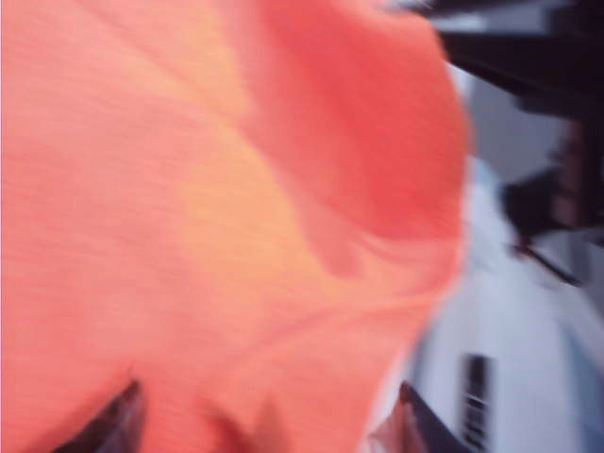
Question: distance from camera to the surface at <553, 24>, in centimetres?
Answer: Its depth is about 15.7 centimetres.

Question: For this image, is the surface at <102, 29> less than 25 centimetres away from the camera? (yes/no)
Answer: Yes

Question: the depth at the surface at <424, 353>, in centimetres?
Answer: Maybe 23.7 centimetres.

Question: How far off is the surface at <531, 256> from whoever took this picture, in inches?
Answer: Somewhere near 16.9 inches.

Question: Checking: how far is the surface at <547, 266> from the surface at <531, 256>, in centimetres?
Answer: Somewhere around 3.1 centimetres.

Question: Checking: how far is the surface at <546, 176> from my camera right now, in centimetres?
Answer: Roughly 41.5 centimetres.

